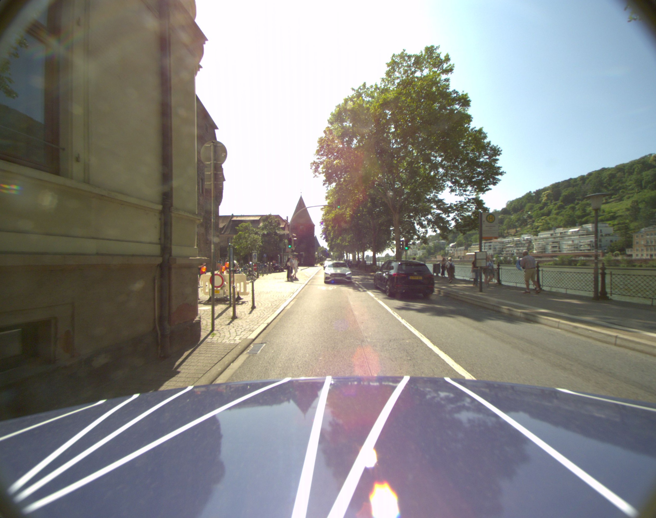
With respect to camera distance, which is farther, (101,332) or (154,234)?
(154,234)

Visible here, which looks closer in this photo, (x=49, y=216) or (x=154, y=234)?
(x=49, y=216)

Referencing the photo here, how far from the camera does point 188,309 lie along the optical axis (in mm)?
4100

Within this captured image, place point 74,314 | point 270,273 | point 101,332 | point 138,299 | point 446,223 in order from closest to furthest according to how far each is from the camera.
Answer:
point 74,314 → point 101,332 → point 138,299 → point 446,223 → point 270,273

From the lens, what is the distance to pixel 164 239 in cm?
366

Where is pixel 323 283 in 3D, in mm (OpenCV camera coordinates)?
(-412, 1490, 15930)

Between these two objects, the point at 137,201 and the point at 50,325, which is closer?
the point at 50,325

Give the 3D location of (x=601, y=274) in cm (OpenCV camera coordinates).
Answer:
(958, 47, 810)

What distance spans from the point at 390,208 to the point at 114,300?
2211cm

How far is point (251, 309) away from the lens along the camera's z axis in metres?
7.89

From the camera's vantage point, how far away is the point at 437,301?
841cm

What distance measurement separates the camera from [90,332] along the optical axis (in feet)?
8.86

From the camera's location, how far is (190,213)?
4.18 metres

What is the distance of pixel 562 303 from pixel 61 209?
44.1 feet

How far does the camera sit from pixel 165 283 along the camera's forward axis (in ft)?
11.9

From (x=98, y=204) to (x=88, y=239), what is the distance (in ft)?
1.42

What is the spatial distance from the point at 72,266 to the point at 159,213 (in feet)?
4.15

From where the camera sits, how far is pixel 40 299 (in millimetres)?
2284

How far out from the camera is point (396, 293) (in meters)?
8.32

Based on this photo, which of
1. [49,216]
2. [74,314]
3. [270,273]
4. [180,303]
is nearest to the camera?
[49,216]

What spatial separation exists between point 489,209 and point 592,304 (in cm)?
1382

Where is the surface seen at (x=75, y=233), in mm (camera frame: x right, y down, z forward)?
(-2830, -309, 2567)

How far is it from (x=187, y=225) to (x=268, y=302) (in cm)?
557
